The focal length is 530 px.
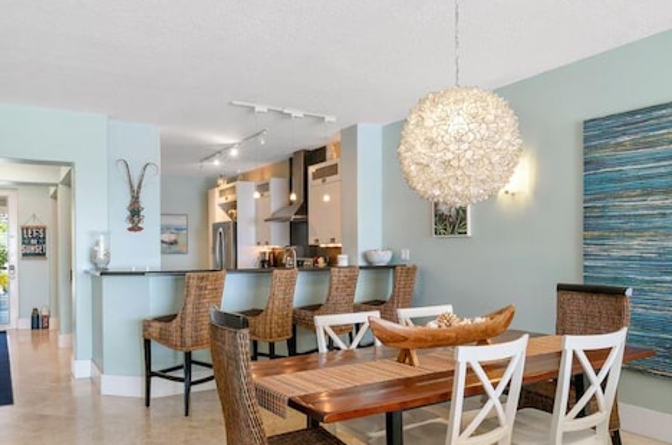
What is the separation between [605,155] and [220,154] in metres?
4.86

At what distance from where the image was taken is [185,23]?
312 centimetres

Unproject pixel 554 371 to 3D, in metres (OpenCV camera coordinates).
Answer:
(0.94, 0.64, 2.32)

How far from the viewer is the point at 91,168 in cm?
495

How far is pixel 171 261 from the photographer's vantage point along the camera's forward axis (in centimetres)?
921

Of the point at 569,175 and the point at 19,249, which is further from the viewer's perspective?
the point at 19,249

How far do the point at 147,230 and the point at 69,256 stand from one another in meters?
1.96

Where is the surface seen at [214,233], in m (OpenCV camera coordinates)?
(-2.03, 0.18, 8.68)

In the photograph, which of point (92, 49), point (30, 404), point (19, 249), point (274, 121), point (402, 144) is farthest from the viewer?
point (19, 249)

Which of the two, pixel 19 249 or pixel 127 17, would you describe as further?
pixel 19 249

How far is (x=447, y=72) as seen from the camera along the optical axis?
4179mm

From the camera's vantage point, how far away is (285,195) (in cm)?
772

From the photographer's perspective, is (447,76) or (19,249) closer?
(447,76)

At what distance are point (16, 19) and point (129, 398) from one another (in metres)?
2.99

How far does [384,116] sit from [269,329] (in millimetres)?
2563

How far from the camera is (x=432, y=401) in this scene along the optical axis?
1914mm

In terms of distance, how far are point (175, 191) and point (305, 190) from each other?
3.16 m

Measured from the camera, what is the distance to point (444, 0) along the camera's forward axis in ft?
9.82

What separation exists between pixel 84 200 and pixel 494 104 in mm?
3884

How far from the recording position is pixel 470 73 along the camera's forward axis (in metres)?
4.24

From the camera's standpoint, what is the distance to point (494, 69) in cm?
416

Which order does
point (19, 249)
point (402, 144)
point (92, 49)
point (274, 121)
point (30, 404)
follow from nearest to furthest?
point (402, 144) → point (92, 49) → point (30, 404) → point (274, 121) → point (19, 249)

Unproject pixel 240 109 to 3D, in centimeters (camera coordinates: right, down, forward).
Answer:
(-92, -107, 504)
